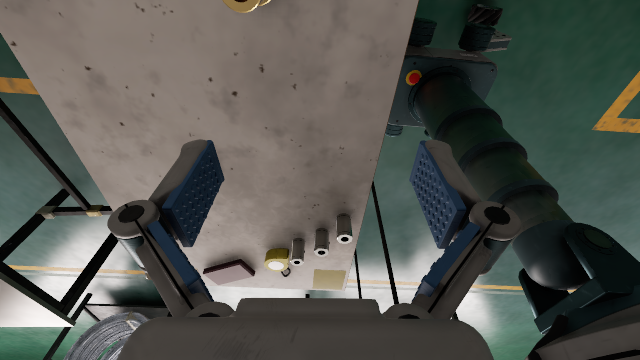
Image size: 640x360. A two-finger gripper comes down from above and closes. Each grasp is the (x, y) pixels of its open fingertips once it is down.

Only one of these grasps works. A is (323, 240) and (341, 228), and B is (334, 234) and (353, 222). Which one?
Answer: B

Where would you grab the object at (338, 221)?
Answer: [[332, 229], [356, 227]]

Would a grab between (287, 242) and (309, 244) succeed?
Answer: No

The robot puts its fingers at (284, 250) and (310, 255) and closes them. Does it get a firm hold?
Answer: Yes

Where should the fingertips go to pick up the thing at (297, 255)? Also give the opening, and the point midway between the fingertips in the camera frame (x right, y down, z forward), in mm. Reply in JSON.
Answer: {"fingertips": [[287, 251], [308, 252]], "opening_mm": 54, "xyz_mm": [-58, 190, 718]}

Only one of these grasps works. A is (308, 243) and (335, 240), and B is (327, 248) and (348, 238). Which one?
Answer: A

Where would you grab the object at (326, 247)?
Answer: [[310, 241], [333, 242]]

